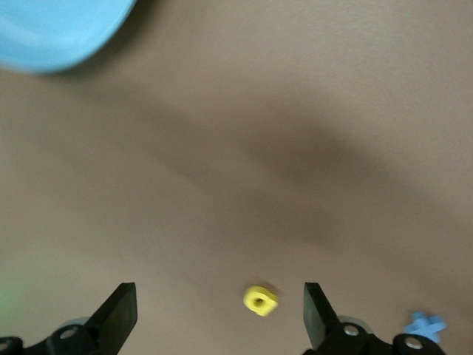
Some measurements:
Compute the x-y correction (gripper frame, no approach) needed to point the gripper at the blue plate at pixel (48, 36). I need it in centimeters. left by 12.1 cm / up by 15.8 cm
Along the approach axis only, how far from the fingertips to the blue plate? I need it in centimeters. around 4.5 cm
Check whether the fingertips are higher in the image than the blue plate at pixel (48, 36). no
